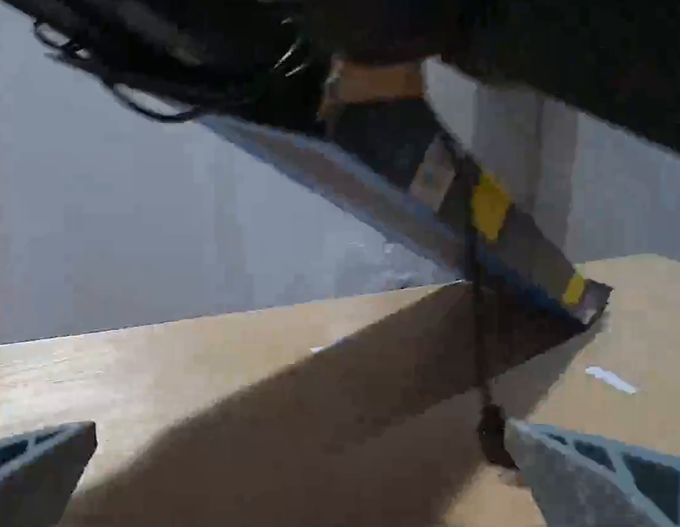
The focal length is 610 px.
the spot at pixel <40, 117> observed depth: 1587 millimeters
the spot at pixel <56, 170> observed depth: 1641 millimeters
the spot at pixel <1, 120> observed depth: 1546 millimeters
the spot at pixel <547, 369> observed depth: 478 millimeters
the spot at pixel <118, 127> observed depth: 1686 millimeters
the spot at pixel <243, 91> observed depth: 171 millimeters
